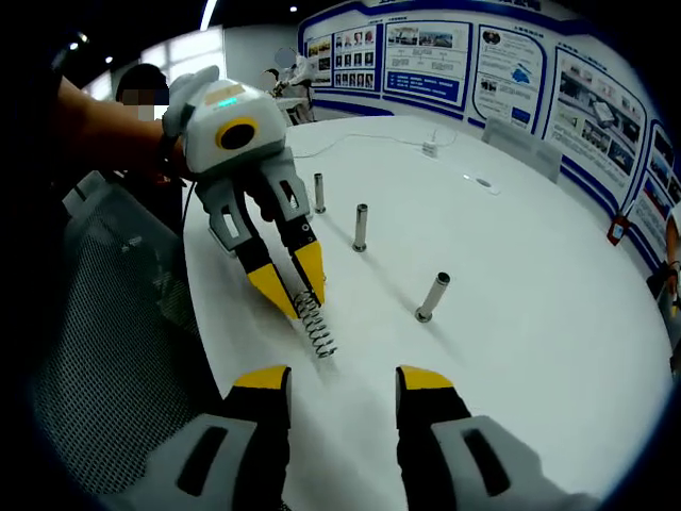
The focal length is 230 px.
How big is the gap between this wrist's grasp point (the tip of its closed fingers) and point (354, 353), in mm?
54

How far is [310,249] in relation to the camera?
0.533 ft

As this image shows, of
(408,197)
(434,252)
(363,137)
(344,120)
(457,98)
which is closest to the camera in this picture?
(434,252)

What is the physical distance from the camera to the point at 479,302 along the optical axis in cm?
21.2

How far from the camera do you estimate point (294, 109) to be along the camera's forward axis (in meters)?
2.00

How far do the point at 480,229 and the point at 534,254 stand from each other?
11.1cm

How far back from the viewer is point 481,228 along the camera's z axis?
304 mm

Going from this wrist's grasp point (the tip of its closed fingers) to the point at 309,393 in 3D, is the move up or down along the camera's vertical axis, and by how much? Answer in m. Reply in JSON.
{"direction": "down", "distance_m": 0.041}

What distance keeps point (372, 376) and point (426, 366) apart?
4.7 centimetres

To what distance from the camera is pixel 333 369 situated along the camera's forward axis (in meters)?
0.17

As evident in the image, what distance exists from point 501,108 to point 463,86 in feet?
1.45

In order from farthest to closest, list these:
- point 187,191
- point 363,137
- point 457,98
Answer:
point 457,98 → point 363,137 → point 187,191

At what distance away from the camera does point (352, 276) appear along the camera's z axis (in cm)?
23.6

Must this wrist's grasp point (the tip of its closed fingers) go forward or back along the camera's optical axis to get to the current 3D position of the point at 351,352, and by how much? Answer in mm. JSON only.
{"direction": "forward", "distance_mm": 53}

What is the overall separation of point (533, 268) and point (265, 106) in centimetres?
37.4

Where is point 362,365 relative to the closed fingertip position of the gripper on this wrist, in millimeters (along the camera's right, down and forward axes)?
(10, 23, 45)

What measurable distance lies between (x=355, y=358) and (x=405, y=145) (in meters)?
0.60

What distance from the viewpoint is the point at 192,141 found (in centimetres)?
9.6

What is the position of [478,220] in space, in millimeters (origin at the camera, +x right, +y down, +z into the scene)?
(220, -69, 318)

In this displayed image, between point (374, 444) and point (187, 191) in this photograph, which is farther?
point (187, 191)

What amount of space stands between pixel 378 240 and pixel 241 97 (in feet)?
0.72

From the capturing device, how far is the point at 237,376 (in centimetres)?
15.8

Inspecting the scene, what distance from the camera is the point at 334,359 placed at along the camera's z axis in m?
0.17

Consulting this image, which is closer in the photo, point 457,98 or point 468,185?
point 468,185

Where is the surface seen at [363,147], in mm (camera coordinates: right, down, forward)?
(49, -302, 532)

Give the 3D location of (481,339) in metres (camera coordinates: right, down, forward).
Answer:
(0.135, 0.075, 0.182)

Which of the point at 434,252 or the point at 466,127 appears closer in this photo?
the point at 434,252
